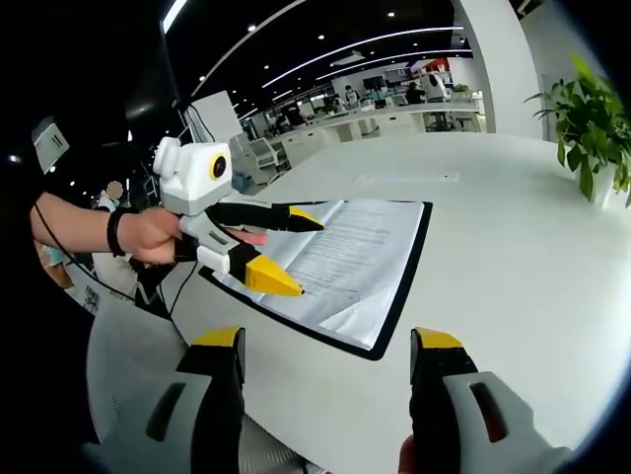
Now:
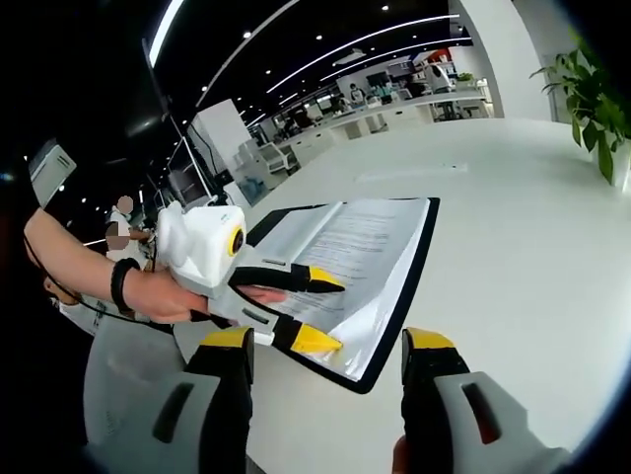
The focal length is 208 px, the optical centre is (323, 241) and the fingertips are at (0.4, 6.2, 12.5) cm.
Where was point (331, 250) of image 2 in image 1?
[336, 241]
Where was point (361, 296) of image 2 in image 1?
[365, 279]
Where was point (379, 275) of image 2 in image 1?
[381, 263]
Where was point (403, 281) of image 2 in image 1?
[402, 272]
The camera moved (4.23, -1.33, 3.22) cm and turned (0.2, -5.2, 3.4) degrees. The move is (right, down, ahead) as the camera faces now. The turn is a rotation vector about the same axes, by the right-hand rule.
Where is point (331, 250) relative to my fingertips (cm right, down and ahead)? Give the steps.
Same point in image 1: (336, 241)
Lens distortion: small
Without the rotation = (336, 241) rotated by (-0.2, 5.2, -3.4) degrees = (355, 240)
Parallax in x = 355 − 331 = 24 px
Pixels from centre = 355 − 323 = 32 px
Depth = (focal length × move right − pixels from centre × move ahead) ÷ parallax = (208 × 4.23 − 32 × 3.22) ÷ 24 = (879.84 − 103.04) ÷ 24 = 776.8 ÷ 24 = 32.4 cm
Right of the camera = (x − centre x) × depth ÷ focal length = (331 − 323) × 32.4 ÷ 208 = 1.2 cm
Down from the camera = (y − centre y) × depth ÷ focal length = (250 − 241) × 32.4 ÷ 208 = 1.4 cm
From the fingertips = (right, down, depth) − fingertips = (1.2, 1.4, 32.4) − (0.4, 6.2, 12.5) = (0.8, -4.8, 19.9) cm
Would closing now pinch that exact spot? no
